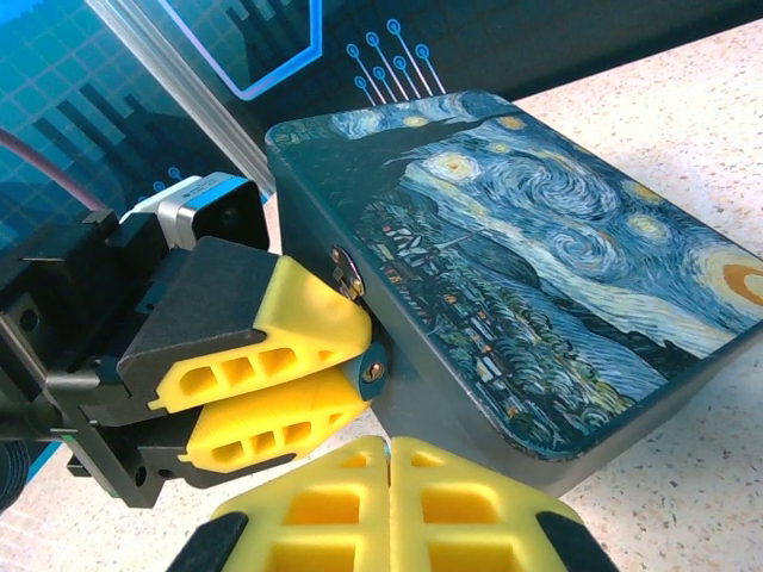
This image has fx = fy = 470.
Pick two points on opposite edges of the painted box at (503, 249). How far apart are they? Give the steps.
Physical size ≈ 14.5 cm
Endpoints: (389, 434), (570, 142)
Size in the image = √((570 - 389)² + (434 - 142)²) = 344 px
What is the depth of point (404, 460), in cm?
8.0
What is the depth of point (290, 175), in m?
0.177
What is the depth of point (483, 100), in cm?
23.3
